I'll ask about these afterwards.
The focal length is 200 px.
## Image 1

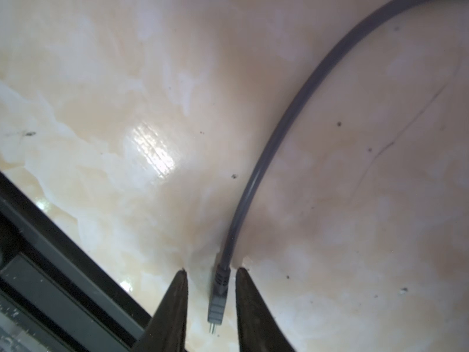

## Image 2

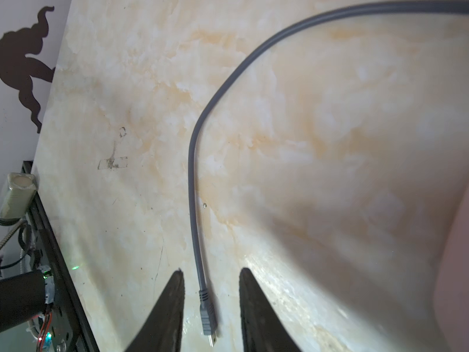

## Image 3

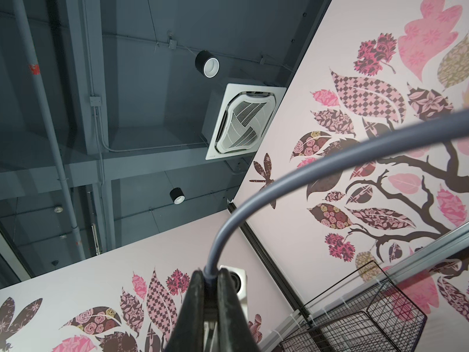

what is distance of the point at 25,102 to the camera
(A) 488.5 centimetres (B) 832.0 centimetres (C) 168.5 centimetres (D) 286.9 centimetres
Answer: (C)
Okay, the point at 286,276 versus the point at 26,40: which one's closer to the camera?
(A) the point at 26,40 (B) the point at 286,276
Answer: (B)
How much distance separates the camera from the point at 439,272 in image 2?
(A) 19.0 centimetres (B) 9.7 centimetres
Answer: (B)
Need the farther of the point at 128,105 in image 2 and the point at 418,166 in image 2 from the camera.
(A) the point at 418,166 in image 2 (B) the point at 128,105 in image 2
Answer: (B)
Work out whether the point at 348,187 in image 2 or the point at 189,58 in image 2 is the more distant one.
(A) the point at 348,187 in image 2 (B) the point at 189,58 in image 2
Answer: (B)
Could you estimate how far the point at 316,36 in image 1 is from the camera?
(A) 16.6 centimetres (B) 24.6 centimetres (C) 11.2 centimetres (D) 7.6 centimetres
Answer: (D)
